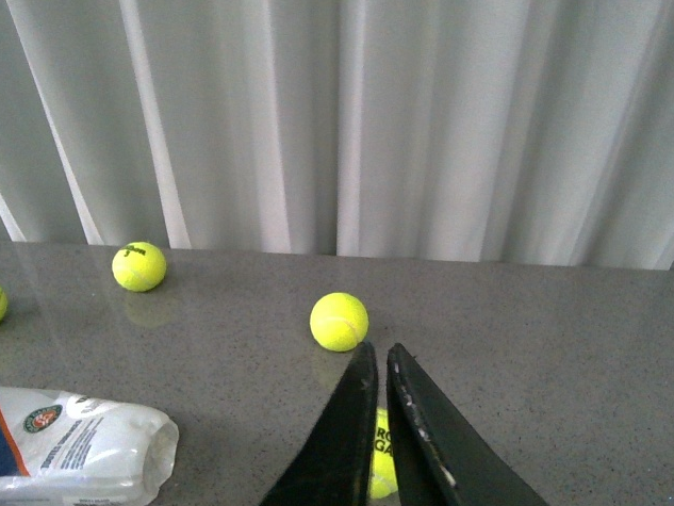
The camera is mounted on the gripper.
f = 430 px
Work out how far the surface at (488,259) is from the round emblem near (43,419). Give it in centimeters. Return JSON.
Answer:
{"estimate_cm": 63.4}
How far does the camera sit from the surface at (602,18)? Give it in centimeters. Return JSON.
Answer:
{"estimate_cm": 51.3}
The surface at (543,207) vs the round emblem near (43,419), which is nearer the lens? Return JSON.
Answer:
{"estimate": "round emblem near (43,419)"}
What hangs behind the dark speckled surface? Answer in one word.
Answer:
Curtain
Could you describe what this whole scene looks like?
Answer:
Several yellow tennis balls sit on a dark, speckled surface in front of a pale grey curtain. A clear plastic package with printed labels lies at the left, partly out of view. Two dark gripper fingers reach in from the bottom, with one of the balls partly hidden behind them.
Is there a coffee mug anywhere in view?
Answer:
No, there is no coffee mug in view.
